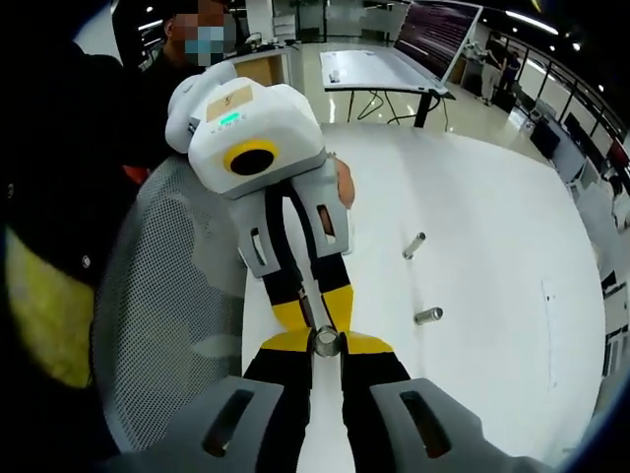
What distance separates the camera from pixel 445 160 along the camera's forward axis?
1.306 ft

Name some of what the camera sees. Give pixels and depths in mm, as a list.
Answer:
- thin metal pin (327, 342): 114 mm

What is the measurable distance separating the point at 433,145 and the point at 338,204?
0.441m

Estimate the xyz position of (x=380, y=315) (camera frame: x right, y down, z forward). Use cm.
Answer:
(7.5, 9.8, 25.3)

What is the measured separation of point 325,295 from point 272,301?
3.8 centimetres

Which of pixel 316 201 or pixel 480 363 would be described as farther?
pixel 480 363

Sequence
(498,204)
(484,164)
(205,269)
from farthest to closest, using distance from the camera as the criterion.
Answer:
(484,164) > (498,204) > (205,269)

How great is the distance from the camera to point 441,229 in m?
0.312

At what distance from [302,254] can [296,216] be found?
0.068 meters

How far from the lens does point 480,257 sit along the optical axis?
28.4 cm

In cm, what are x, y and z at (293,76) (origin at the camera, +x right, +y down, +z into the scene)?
(-30.0, -167.0, 162.6)

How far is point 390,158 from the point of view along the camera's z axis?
0.395 meters

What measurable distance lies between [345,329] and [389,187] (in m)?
0.288

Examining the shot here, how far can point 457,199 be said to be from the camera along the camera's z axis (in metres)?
0.342

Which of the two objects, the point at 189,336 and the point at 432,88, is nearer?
the point at 189,336

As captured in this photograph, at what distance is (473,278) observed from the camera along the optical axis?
0.268 meters

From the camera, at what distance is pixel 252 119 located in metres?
0.075

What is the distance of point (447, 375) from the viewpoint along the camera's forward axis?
0.667 feet
